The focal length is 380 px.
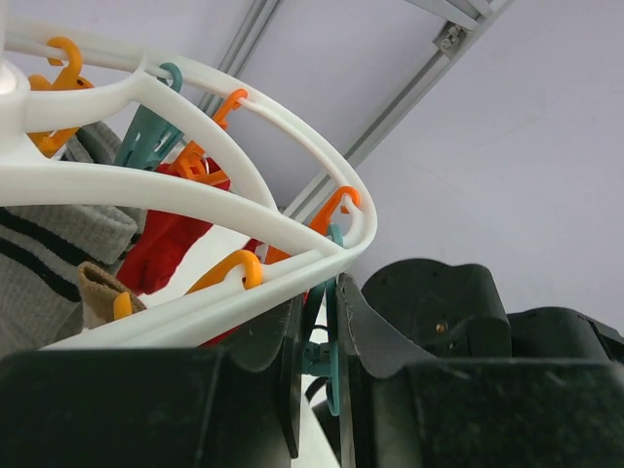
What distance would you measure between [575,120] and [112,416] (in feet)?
2.161

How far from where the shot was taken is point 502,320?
0.168m

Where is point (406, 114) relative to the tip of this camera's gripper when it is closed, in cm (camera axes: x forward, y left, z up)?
(46.4, -14.3, 21.3)

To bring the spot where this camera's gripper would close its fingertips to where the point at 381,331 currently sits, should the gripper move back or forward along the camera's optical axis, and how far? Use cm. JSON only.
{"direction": "back", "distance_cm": 5.8}

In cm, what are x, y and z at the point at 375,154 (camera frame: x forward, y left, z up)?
(67.5, -10.4, 14.2)

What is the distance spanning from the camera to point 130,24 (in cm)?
52.1

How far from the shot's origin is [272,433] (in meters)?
0.060

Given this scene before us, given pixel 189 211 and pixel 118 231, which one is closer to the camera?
pixel 189 211

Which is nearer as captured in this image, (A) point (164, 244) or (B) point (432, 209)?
(A) point (164, 244)

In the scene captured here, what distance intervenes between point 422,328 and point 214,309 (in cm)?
11.0

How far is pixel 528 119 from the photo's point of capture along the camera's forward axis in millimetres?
561

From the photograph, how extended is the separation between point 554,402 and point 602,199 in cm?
65.0

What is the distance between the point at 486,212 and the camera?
2.055ft

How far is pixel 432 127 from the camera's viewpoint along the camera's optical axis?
2.037 ft

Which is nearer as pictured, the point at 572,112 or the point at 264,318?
the point at 264,318

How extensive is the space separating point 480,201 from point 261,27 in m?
0.493

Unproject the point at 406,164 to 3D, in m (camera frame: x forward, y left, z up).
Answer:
(0.659, -0.154, 0.122)

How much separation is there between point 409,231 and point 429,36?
1.048 ft

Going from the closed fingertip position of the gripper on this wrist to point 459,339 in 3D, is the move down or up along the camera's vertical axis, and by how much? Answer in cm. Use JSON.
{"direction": "down", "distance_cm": 2.7}

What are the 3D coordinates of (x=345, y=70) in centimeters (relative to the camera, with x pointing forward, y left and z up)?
(65.0, -4.9, 28.1)

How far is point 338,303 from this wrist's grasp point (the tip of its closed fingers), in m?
0.036

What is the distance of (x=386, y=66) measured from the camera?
24.05 inches

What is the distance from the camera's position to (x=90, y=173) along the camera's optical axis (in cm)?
8.8

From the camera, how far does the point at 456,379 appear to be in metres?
0.032

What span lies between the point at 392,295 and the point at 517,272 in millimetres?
527

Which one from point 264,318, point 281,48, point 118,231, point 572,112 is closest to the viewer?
point 264,318

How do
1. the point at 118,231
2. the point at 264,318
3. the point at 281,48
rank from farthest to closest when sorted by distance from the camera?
1. the point at 281,48
2. the point at 118,231
3. the point at 264,318
